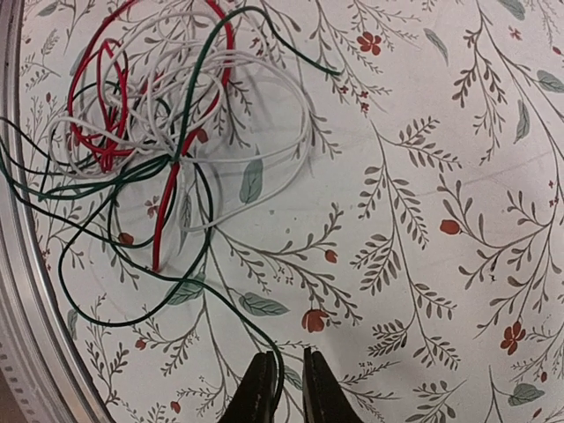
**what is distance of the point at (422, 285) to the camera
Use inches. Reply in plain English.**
From where the picture was taken, the point at (422, 285) is about 5.2 inches away.

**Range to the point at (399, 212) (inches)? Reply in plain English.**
From the look of it, the point at (399, 212) is 5.3 inches from the camera.

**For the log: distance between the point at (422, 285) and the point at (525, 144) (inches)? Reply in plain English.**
From the point at (422, 285) to the point at (525, 144) it is 3.8 inches.

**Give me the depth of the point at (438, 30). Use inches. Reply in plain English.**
The depth of the point at (438, 30) is 5.2 inches.

